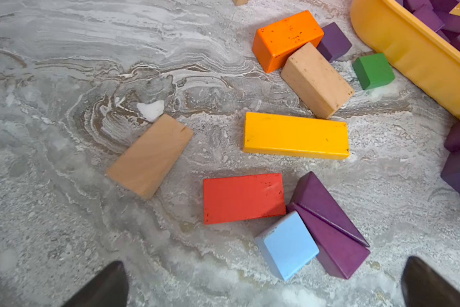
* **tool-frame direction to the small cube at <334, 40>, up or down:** Up
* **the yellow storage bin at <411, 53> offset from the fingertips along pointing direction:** 199 millimeters
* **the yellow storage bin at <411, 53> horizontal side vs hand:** Right
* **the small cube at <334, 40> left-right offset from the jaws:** 68 millimeters right
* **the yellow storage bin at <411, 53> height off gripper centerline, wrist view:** 14 millimeters up
